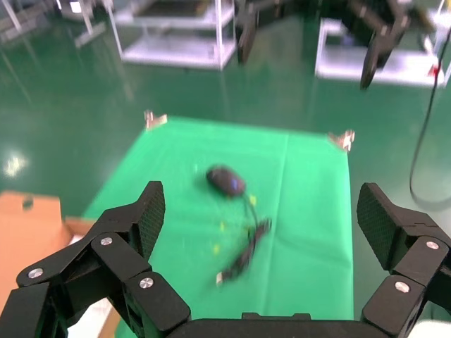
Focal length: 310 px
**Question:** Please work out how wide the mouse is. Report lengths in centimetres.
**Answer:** approximately 5.4cm

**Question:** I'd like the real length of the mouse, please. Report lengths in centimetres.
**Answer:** approximately 8.9cm

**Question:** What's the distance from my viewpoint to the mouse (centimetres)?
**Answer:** approximately 66.8cm

